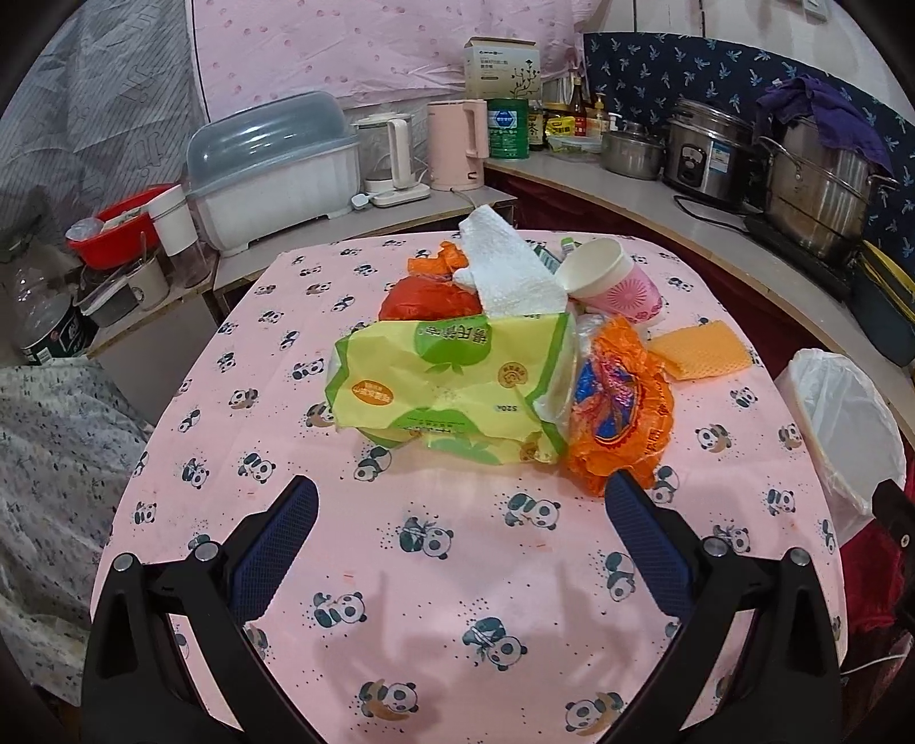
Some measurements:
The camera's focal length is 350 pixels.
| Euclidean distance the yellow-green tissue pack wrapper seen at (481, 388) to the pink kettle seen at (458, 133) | 75 centimetres |
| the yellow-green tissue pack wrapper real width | 9 centimetres |
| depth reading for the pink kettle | 71 centimetres |
